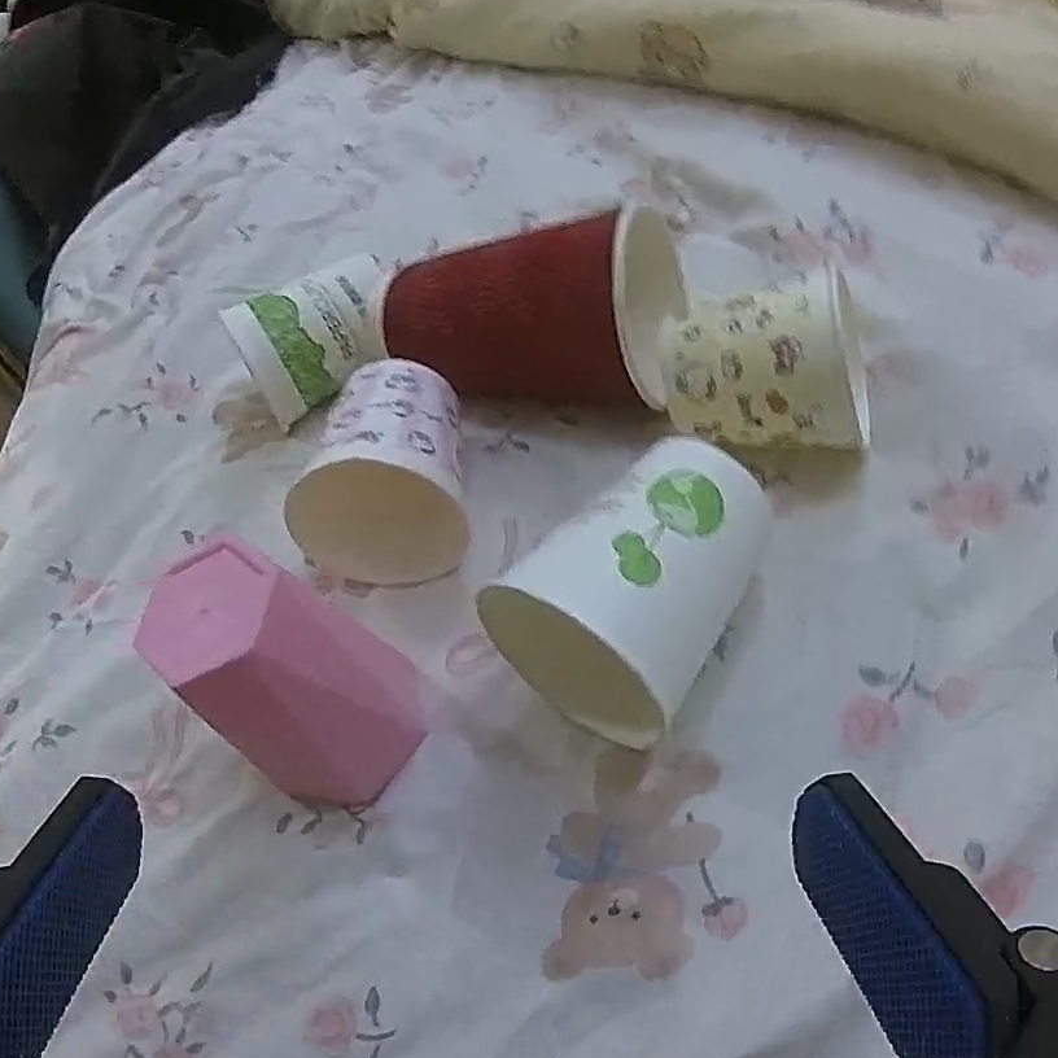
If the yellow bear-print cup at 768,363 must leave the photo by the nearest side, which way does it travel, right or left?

right

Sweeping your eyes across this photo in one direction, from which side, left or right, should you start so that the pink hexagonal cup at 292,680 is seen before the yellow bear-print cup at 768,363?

left

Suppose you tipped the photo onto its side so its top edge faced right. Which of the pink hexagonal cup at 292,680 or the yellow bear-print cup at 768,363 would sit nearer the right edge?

the yellow bear-print cup

